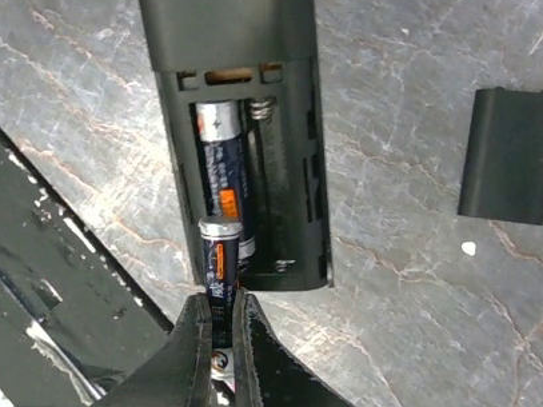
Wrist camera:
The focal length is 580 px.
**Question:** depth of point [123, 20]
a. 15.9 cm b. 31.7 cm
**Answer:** b

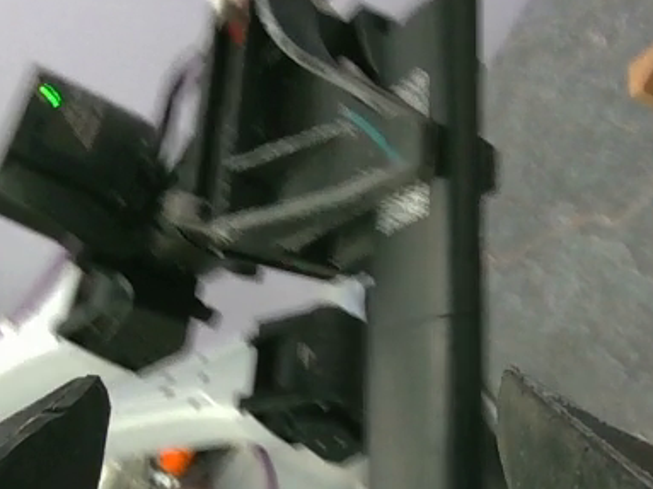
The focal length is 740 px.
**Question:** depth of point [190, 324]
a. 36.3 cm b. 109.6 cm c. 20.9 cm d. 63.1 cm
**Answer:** a

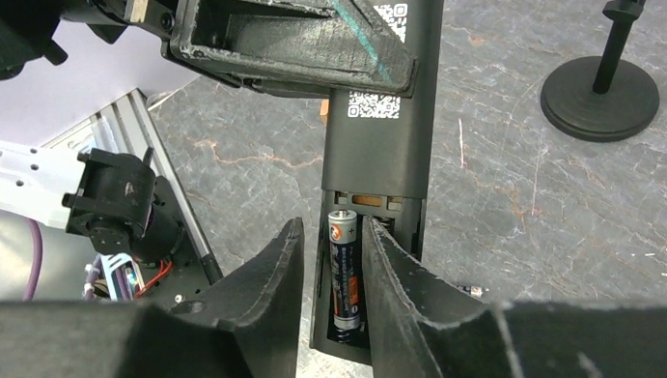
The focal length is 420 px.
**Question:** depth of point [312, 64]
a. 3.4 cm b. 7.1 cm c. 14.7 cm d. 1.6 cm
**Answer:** c

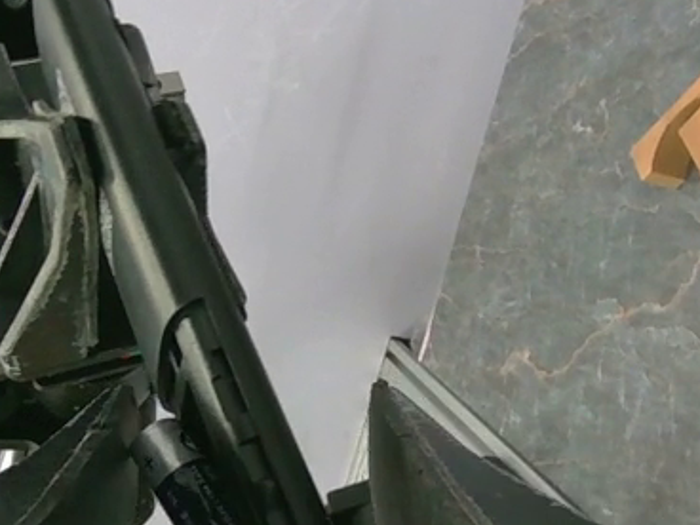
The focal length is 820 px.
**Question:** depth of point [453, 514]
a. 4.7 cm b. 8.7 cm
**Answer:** b

